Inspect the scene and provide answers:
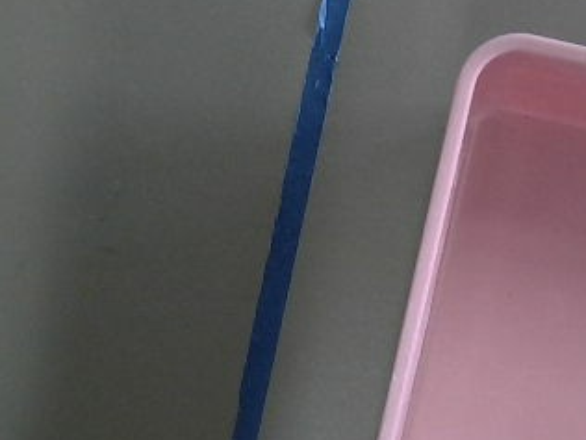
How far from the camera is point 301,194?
0.31 m

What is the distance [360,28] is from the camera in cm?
30.4

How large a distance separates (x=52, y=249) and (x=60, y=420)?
6.2cm

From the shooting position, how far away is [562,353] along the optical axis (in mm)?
298

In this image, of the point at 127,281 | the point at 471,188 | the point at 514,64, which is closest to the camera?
the point at 514,64

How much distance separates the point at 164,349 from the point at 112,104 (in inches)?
3.58

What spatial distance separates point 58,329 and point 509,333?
0.16m

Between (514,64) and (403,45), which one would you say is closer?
(514,64)

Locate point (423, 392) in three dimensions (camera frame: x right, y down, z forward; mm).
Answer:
(46, 61, 307)

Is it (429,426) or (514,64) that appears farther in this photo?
(429,426)

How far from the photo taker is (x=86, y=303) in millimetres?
327

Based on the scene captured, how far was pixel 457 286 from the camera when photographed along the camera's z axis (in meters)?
0.30

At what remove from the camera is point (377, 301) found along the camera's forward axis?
31.0 cm

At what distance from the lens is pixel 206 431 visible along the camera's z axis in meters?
0.32

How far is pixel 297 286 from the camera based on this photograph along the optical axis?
12.39 inches

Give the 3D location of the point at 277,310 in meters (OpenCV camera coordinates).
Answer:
(-0.005, 0.033, 0.317)

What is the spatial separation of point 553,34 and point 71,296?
198mm

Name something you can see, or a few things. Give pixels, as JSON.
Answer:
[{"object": "pink tray", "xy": [447, 268]}]
